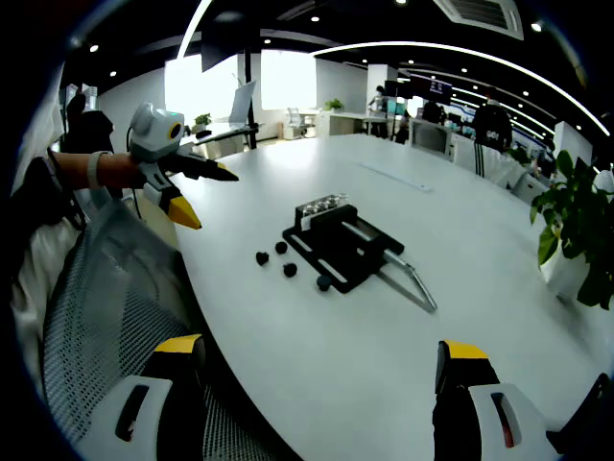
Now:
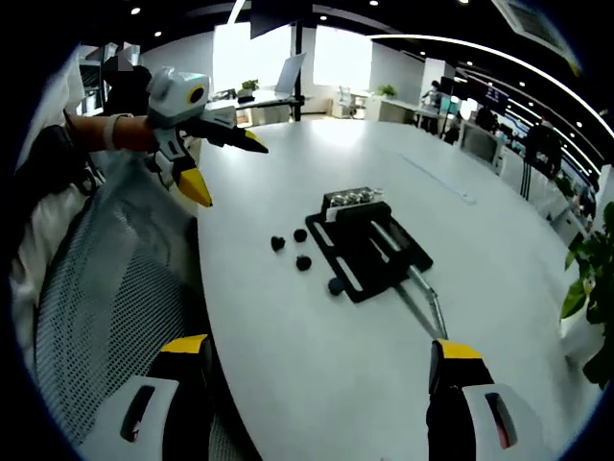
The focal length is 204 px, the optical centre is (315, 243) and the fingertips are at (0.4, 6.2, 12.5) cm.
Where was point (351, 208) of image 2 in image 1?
[321, 215]
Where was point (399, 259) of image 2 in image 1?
[373, 250]
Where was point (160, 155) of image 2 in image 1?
[148, 186]
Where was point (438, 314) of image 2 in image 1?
[420, 284]
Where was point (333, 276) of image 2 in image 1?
[319, 275]
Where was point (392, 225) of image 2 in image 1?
[360, 222]
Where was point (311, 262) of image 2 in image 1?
[296, 267]
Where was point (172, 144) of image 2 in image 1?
[157, 176]
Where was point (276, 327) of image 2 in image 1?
[278, 329]
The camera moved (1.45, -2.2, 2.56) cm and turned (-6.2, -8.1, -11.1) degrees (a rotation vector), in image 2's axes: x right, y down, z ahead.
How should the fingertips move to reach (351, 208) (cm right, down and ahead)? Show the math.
Match in image 1: (321, 215)
Lens distortion: small
Corrected for the turn = (321, 215) rotated by (6.2, 8.1, 11.1) degrees = (358, 196)
Shift in y = 196 - 208 = -12 px
Pixels from centre = 196 - 243 = -47 px
Depth = (focal length * move down - pixels from centre * move ahead) / shift = (204 * (-2.2) - (-47) * 2.56) / (-12) = (-448.8 - (-120.32)) / (-12) = -328.48 / (-12) = 27.4 cm
Right of the camera = (x - centre x) * depth / focal length = (351 - 315) * 27.4 / 204 = 4.8 cm
Down from the camera = (y - centre y) * depth / focal length = (208 - 243) * 27.4 / 204 = -4.7 cm
From the fingertips = (right, down, depth) - fingertips = (4.8, -4.7, 27.4) - (0.4, 6.2, 12.5) = (4.4, -10.9, 14.9) cm
If I closed now, would that point be between the fingertips? no
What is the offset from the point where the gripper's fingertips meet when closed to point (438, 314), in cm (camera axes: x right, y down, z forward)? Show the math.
Match in image 1: (420, 284)
Lens distortion: too large to triangulate
Depth: about 18.4 cm
Right of the camera: about 13.5 cm
Down from the camera: about 7.8 cm
From the fingertips = (right, down, depth) - fingertips = (13.5, 7.8, 18.4) - (0.4, 6.2, 12.5) = (13.1, 1.6, 5.9) cm
If I closed now, would that point be between the fingertips? no
